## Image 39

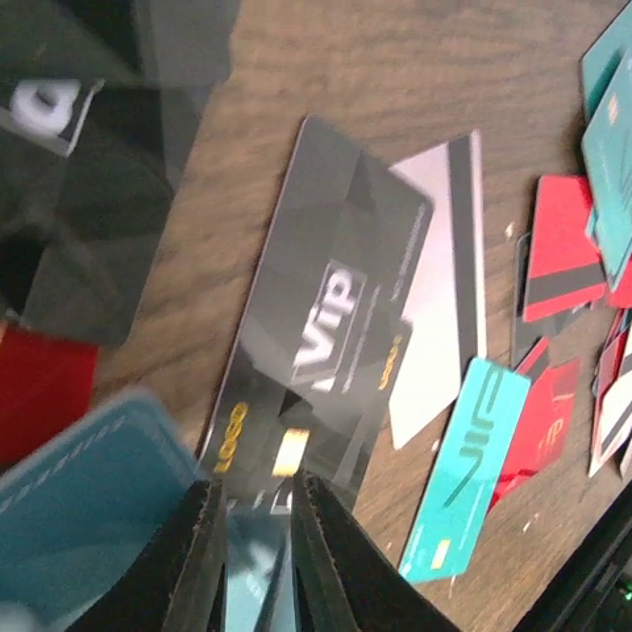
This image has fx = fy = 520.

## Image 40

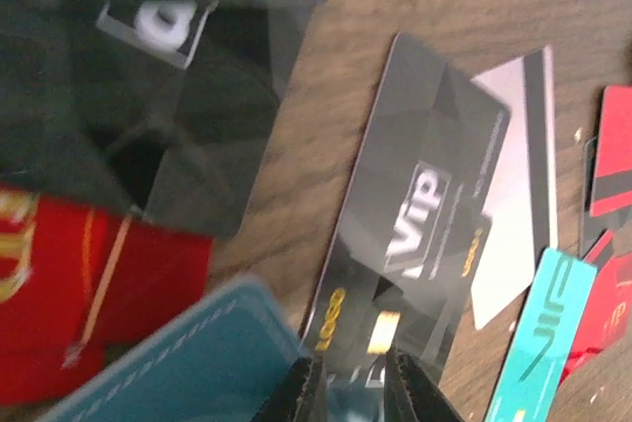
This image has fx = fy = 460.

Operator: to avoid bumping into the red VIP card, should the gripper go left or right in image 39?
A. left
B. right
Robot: A
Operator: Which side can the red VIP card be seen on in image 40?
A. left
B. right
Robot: B
